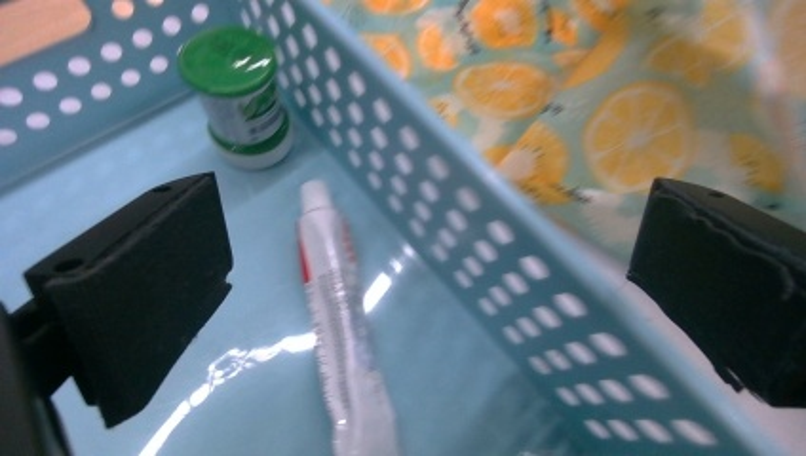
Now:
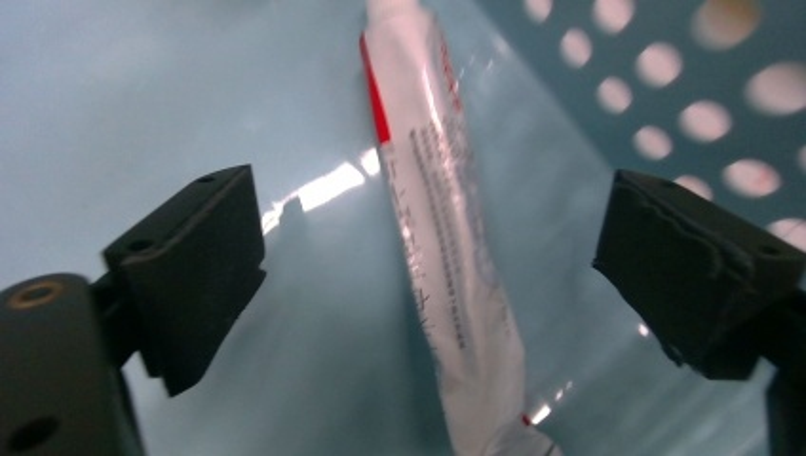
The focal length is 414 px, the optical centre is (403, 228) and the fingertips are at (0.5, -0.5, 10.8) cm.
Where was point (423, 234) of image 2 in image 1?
[325, 337]
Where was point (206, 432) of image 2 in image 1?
out of view
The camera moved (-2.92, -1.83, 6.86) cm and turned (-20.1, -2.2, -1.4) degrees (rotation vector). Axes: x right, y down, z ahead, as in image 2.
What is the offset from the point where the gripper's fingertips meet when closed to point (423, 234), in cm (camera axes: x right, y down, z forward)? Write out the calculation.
In image 1: (325, 337)
Lens distortion: small
Without the rotation = (325, 337) rotated by (20.1, 2.2, 1.4) degrees = (343, 187)
Disparity in x = 343 - 423 = -80 px
Pixels from centre = 343 - 403 = -60 px
Depth = (focal length * move right - pixels from centre * move ahead) / disparity = (414 * (-2.92) - (-60) * 6.86) / (-80) = (-1208.88 - (-411.6)) / (-80) = -797.28 / (-80) = 10.0 cm
Right of the camera = (x - centre x) * depth / focal length = (423 - 403) * 10.0 / 414 = 0.5 cm
Down from the camera = (y - centre y) * depth / focal length = (234 - 228) * 10.0 / 414 = 0.1 cm
Offset = (right, down, depth) - fingertips = (0.5, 0.1, 10.0) - (0.5, -0.5, 10.8) = (0.0, 0.6, -0.8) cm
Between the fingers? yes
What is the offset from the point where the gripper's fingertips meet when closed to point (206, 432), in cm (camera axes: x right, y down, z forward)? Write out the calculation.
In image 1: out of view, so can't triangulate
Estimated depth ≈ 11.4 cm
Right of the camera = (x - centre x) * depth / focal length = (206 - 403) * 11.4 / 414 = -5.4 cm
Down from the camera = (y - centre y) * depth / focal length = (432 - 228) * 11.4 / 414 = 5.6 cm
Offset = (right, down, depth) - fingertips = (-5.4, 5.6, 11.4) - (0.5, -0.5, 10.8) = (-5.9, 6.1, 0.6) cm
Between the fingers? no
